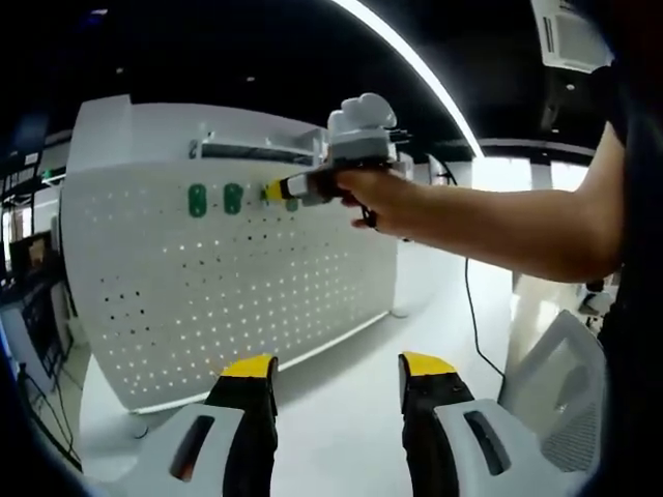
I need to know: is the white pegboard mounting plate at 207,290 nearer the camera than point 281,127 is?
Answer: yes
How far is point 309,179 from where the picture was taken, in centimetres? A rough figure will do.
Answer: 24
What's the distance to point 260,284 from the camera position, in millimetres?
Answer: 333
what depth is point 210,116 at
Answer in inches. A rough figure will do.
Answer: 83
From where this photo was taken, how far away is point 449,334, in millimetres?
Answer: 473
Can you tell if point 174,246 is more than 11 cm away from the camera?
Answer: yes
